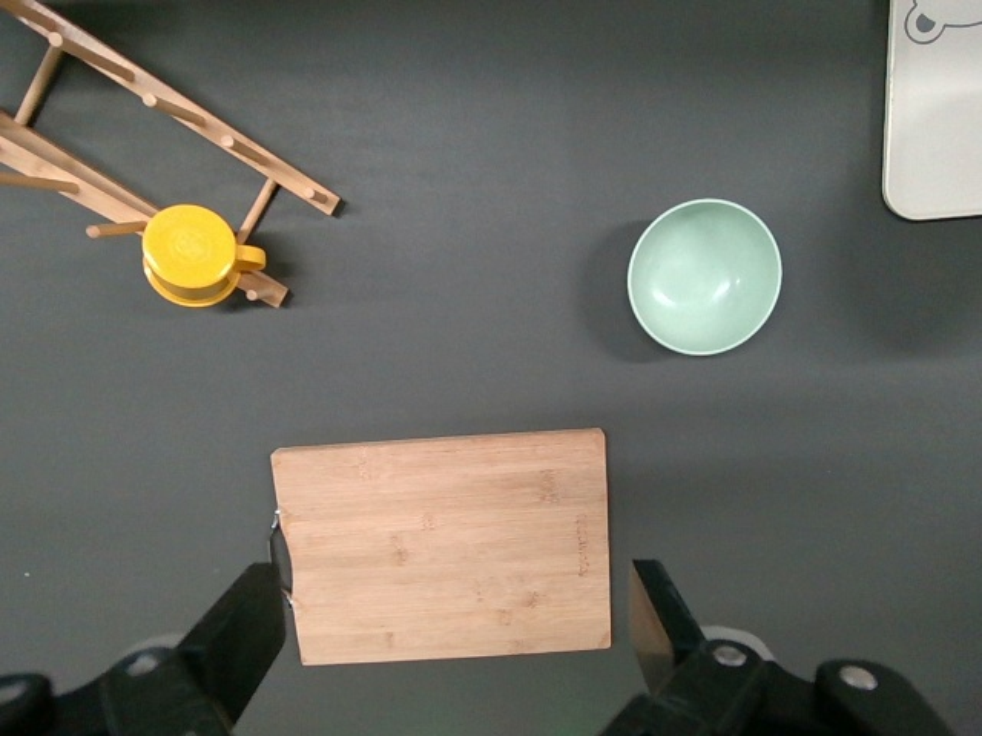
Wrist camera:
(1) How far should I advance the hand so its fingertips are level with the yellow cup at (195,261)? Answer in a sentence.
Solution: The yellow cup at (195,261) lies ahead of the gripper tips, along the gripper axis, by 30.9 centimeters.
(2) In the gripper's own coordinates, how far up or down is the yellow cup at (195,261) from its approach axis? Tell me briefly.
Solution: Move 12.4 centimeters up.
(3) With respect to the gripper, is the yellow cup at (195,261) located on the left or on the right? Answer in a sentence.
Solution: Relative to the gripper, the yellow cup at (195,261) is on the left.
